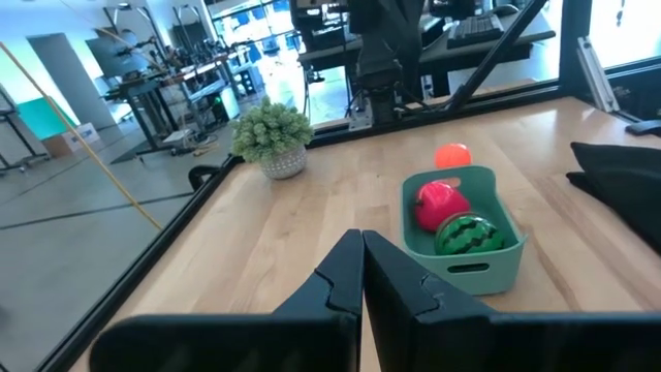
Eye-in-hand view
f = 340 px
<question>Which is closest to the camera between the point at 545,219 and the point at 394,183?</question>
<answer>The point at 545,219 and the point at 394,183 differ in depth, and the closer of them is the point at 545,219.</answer>
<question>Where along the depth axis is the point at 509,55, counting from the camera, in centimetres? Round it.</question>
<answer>From the look of it, the point at 509,55 is 93 cm from the camera.</answer>
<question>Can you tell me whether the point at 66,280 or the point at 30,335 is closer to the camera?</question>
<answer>When the point at 66,280 and the point at 30,335 are compared by distance to the camera, the closer is the point at 30,335.</answer>
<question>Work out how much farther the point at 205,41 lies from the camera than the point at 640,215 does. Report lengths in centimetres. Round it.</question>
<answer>The distance from the camera to the point at 205,41 exceeds that to the point at 640,215 by 397 cm.</answer>
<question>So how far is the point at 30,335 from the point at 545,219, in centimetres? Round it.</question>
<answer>Straight-line distance, the point at 30,335 to the point at 545,219: 238 cm.</answer>
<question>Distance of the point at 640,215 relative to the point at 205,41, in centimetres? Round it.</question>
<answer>The distance from the point at 205,41 to the point at 640,215 is 482 cm.</answer>
